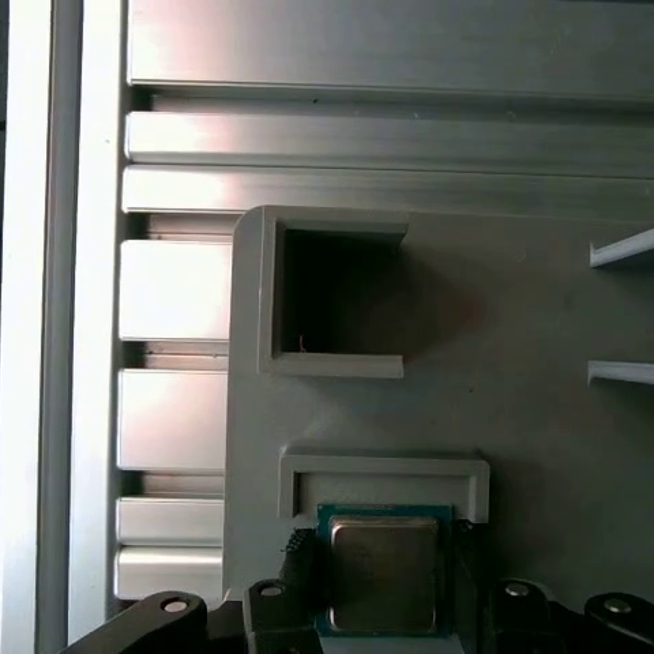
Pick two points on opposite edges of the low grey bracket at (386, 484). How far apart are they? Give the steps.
True size ≈ 5.8 cm
Edges: (280, 481), (488, 487)
Apparent size = √((488 − 280)² + (487 − 481)²) = 208 px
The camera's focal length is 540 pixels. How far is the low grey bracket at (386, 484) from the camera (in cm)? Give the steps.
Distance from the camera = focal length × true size ÷ apparent size = 540 × 5.8 ÷ 208 = 15.1 cm
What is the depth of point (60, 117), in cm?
16.8
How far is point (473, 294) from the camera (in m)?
0.162
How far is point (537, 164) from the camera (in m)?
0.171
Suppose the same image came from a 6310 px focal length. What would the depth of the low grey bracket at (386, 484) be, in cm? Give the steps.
Distance from the camera = focal length × true size ÷ apparent size = 6310 × 5.8 ÷ 208 = 176.0 cm
